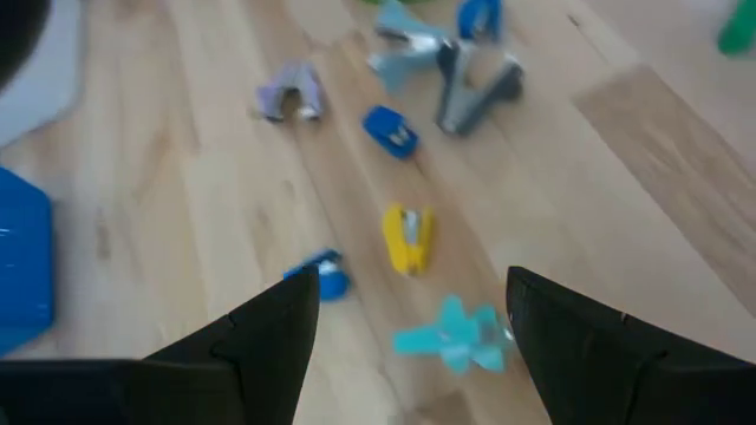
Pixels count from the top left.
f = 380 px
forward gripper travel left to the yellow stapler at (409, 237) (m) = 0.10
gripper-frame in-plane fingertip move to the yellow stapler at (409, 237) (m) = 0.01 to the right, 0.03 down
